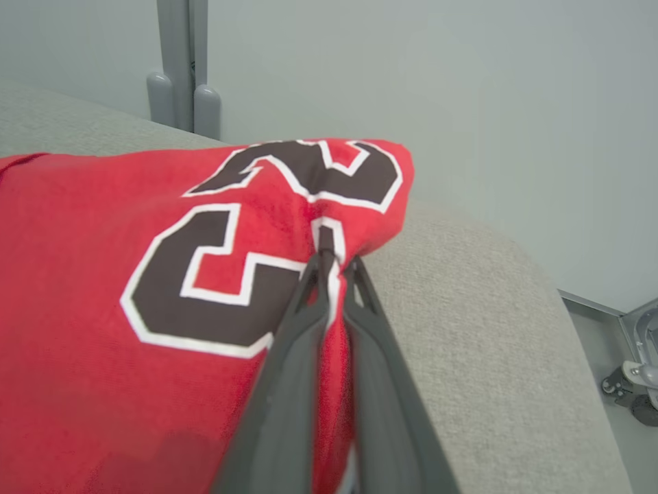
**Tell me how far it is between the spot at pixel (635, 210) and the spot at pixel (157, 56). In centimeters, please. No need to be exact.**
about 80 centimeters

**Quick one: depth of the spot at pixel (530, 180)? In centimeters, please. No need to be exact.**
about 53 centimeters

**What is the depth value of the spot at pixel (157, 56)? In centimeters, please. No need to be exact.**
about 46 centimeters

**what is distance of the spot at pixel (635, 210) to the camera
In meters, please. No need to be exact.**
about 0.55 meters

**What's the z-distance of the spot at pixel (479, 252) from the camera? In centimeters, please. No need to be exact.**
about 26 centimeters

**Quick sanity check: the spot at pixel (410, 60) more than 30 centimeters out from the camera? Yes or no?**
yes

